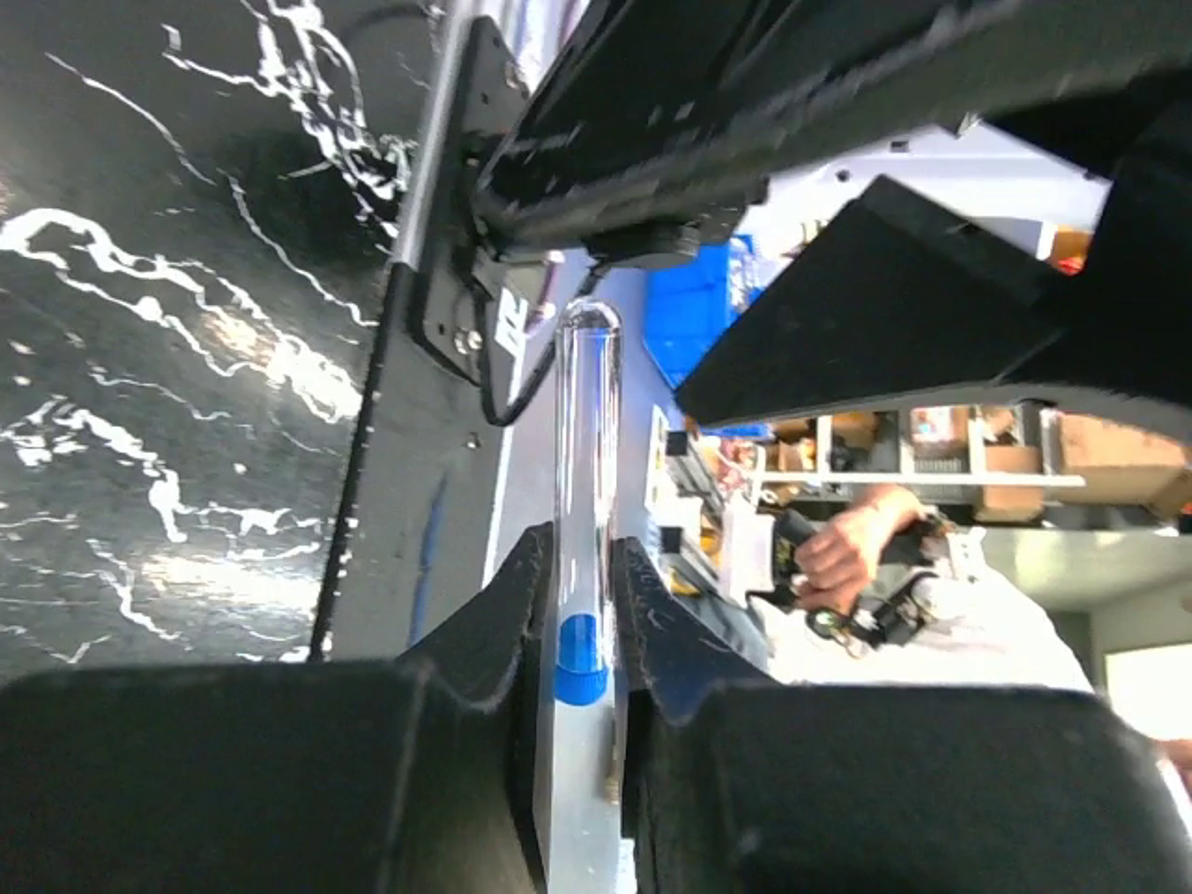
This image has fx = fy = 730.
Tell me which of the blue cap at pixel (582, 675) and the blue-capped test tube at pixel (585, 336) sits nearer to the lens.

The blue-capped test tube is in front.

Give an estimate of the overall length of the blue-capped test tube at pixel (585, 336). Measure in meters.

Around 0.083 meters, longest side.

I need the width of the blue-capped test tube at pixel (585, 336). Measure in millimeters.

Maybe 12 millimeters.

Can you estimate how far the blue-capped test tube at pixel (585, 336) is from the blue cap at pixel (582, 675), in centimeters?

Approximately 7.1 centimeters.

